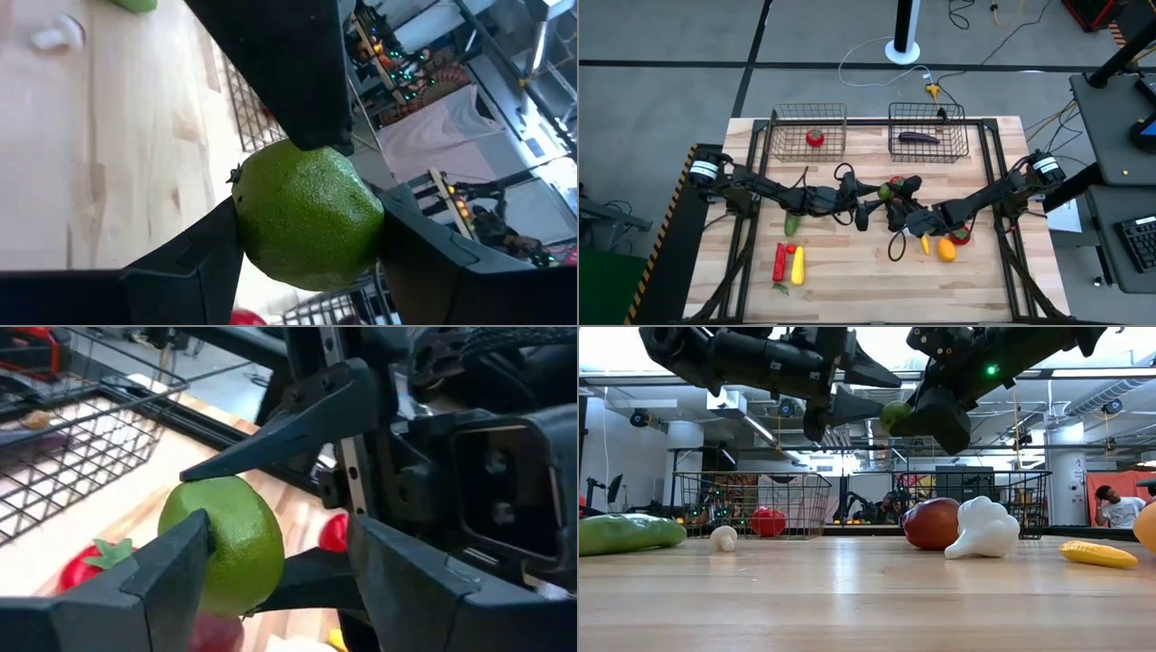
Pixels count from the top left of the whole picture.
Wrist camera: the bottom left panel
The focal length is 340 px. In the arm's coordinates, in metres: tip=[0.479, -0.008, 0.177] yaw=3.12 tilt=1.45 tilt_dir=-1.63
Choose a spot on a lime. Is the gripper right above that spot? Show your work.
Lime: pixel (228, 537)
Spot straight below the gripper: (275, 535)
Gap right in the picture: about -0.015 m
Gap up in the picture: about -0.004 m
Picture right, in the arm's axes = (cos(yaw), sin(yaw)) = (cos(3.12), sin(3.12)) = (-1.000, 0.022)
Picture up, in the arm's axes = (-sin(yaw), cos(yaw)) = (-0.022, -1.000)
Move = gap right * picture right + gap up * picture up = -0.015 * (-1.000, 0.022) + (-0.004) * (-0.022, -1.000) = (0.015, 0.004) m
Target = tip + move = (0.479, -0.008) + (0.015, 0.004) = (0.494, -0.004) m
Length of the move = sqrt(0.015^2 + 0.004^2) = 0.016 m
Lined up (within 0.02 m)? 0.016 < 0.02, so yes
